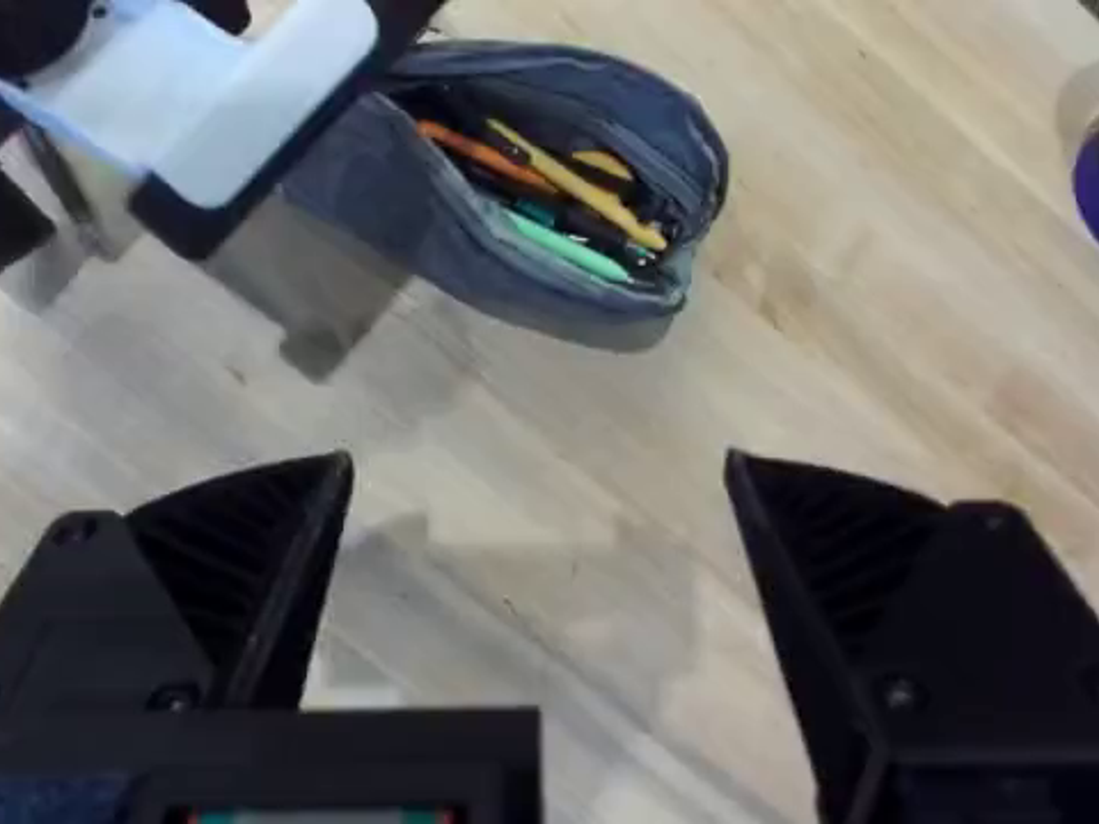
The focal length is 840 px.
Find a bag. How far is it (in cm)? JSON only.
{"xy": [376, 181], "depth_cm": 39.9}
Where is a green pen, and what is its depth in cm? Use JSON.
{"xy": [571, 250], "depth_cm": 41.9}
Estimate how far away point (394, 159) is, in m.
0.385
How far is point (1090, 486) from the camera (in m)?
0.510
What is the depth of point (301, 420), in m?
0.435
